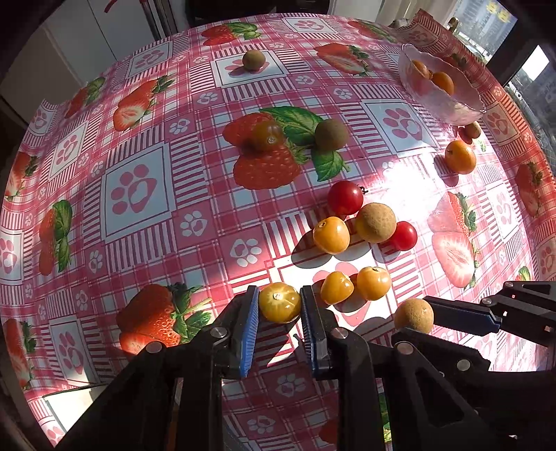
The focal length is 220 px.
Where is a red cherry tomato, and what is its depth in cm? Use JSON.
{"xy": [345, 197], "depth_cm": 12.7}
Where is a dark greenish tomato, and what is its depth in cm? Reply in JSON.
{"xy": [267, 135], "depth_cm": 13.6}
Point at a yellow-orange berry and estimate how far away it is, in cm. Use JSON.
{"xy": [279, 301], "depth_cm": 11.1}
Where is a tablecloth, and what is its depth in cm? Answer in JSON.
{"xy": [139, 180], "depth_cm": 14.4}
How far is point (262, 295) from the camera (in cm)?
11.4
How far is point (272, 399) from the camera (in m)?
0.113
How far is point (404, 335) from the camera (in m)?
0.091
